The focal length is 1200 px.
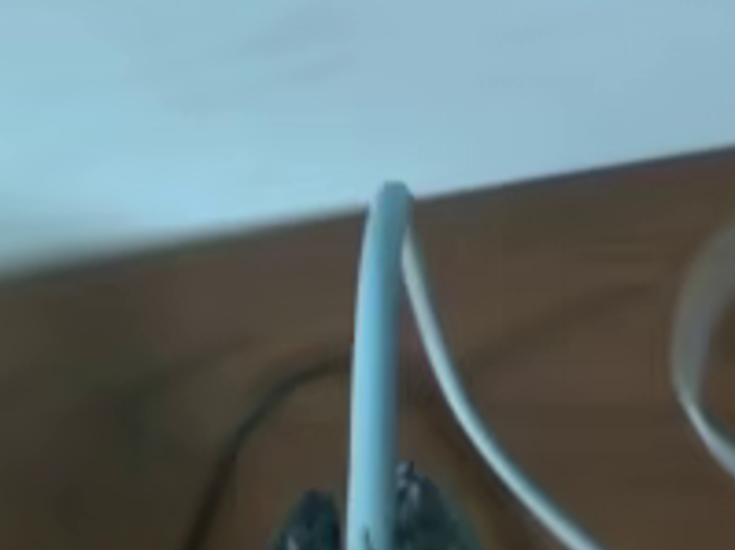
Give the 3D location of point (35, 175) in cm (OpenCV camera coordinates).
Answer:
(-18.3, -5.6, 65.4)

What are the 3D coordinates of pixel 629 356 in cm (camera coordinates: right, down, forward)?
(11.5, 3.5, 53.7)

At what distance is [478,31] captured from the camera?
0.50 meters

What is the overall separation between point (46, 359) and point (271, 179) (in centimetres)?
19.6

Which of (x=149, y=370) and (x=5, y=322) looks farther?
(x=5, y=322)

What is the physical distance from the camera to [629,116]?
21.35 inches

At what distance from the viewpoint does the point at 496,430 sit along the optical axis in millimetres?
552

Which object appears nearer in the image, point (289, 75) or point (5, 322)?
point (289, 75)

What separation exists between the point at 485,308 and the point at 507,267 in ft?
0.07

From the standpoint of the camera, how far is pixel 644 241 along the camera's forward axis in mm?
558

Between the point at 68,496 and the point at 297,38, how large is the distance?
0.29 metres

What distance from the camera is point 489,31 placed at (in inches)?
19.70

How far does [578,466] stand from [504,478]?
0.03 metres

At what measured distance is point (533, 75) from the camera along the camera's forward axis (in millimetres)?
522

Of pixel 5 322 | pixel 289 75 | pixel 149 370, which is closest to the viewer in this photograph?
pixel 289 75

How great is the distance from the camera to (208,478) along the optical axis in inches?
24.34

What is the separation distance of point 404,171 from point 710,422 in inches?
7.67

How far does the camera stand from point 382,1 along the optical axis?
491 mm

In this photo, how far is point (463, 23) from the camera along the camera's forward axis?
497mm

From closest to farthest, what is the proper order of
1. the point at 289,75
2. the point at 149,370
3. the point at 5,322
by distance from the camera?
1. the point at 289,75
2. the point at 149,370
3. the point at 5,322

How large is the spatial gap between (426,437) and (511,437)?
43mm

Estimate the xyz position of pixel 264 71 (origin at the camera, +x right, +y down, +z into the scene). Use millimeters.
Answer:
(-47, -93, 542)
